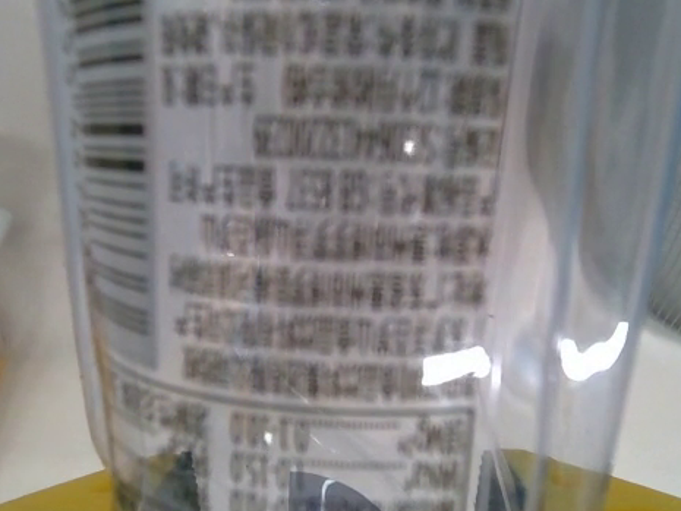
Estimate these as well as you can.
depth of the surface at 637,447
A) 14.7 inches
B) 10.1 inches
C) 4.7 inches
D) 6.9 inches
B
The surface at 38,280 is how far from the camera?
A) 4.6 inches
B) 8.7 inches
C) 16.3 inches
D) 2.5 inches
B
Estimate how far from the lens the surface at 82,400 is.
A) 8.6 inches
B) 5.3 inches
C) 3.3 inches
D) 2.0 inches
A
